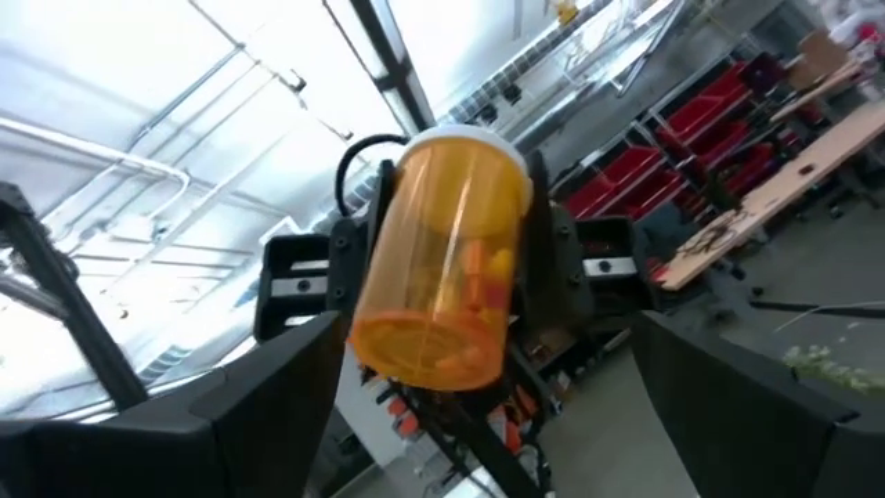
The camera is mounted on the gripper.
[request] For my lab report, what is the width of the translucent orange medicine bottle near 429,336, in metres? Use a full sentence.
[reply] In reality, the translucent orange medicine bottle near 429,336 is 0.038 metres wide.
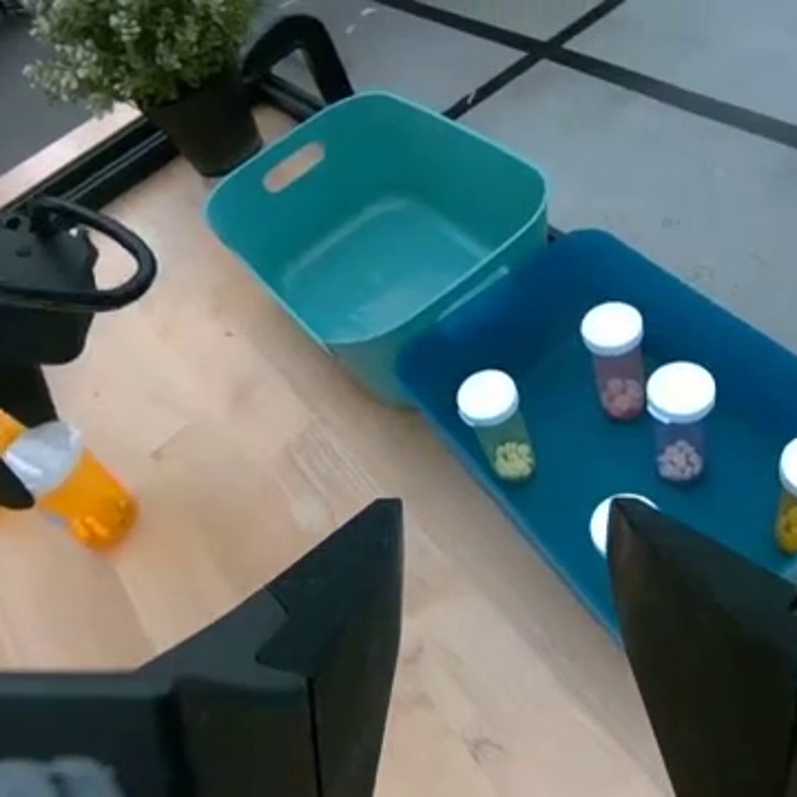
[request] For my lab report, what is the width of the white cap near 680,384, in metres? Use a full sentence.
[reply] In reality, the white cap near 680,384 is 0.025 metres wide.
